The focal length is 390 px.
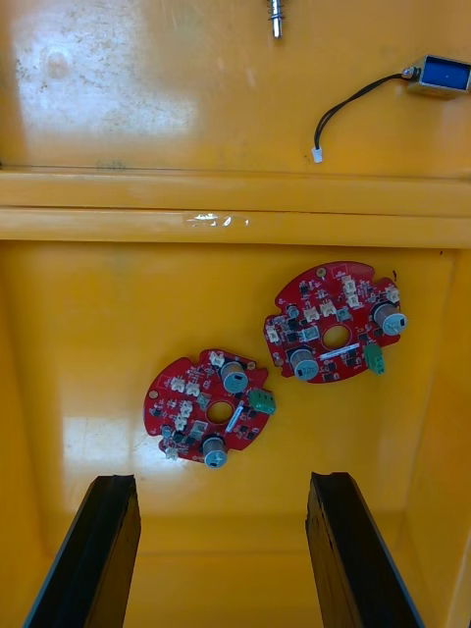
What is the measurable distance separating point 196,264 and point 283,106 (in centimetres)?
10.9

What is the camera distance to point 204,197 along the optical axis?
0.179 meters

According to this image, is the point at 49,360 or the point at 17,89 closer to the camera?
the point at 17,89

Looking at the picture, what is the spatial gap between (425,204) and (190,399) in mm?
186

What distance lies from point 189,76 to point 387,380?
242mm

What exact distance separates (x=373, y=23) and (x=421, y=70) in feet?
0.127

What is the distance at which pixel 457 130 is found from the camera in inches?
9.20

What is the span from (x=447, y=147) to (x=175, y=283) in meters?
0.191

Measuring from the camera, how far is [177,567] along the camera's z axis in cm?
31.6

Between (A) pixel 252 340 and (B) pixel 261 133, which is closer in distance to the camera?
(B) pixel 261 133

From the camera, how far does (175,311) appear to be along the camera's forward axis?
0.262 m

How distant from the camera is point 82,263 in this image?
0.251m

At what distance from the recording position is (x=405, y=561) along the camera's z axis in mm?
314

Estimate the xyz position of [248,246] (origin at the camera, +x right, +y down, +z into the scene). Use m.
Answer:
(0.015, -0.037, 0.250)

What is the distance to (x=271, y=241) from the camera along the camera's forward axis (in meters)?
0.186

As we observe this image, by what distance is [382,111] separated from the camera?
0.229 meters

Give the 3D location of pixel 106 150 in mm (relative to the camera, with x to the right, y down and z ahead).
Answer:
(-72, -93, 232)

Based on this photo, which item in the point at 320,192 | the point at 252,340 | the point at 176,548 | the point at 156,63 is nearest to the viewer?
the point at 320,192

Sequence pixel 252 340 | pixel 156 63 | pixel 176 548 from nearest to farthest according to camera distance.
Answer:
pixel 156 63
pixel 252 340
pixel 176 548

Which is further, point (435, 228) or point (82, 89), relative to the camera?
point (82, 89)

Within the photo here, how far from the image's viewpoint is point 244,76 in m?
0.222

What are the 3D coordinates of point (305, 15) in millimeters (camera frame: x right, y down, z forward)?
(45, -162, 213)

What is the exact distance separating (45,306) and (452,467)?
0.297 meters
